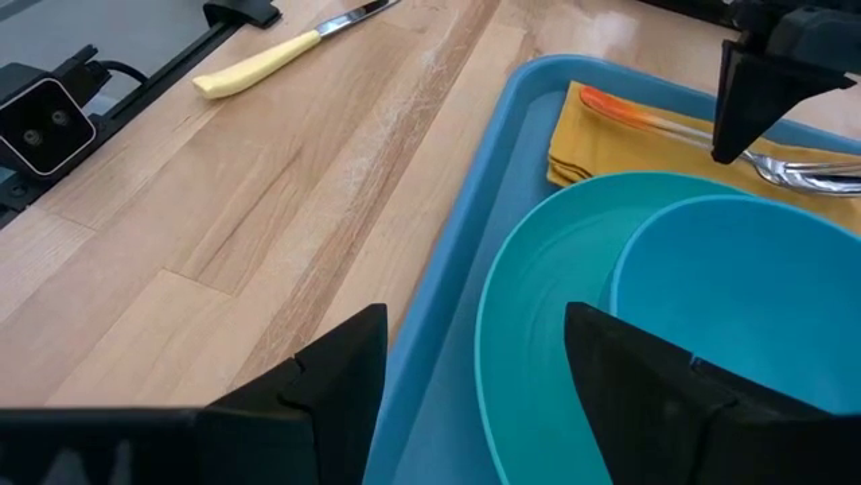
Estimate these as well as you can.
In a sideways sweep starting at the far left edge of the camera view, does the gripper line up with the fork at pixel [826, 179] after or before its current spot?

After

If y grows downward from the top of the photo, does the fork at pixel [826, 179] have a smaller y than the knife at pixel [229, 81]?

No

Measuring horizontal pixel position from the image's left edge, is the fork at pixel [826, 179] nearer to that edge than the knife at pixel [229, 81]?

No

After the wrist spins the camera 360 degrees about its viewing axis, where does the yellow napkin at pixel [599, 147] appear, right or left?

Right

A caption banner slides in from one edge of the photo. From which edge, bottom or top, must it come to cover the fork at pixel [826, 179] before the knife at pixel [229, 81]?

Bottom

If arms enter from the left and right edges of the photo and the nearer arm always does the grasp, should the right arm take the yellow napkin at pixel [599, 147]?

Yes

